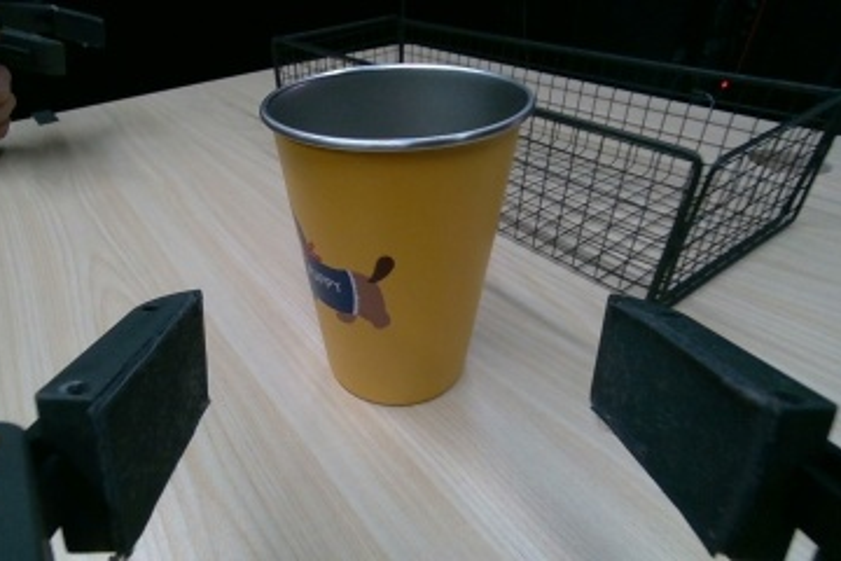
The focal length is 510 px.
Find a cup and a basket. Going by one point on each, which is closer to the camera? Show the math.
Cup: pixel (395, 281), depth ≈ 16.0 cm
Basket: pixel (671, 153), depth ≈ 20.1 cm
Depths: 16.0 < 20.1
Closer to the camera: cup
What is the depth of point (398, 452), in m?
0.18
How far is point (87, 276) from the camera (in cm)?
29.2
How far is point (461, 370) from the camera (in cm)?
20.8
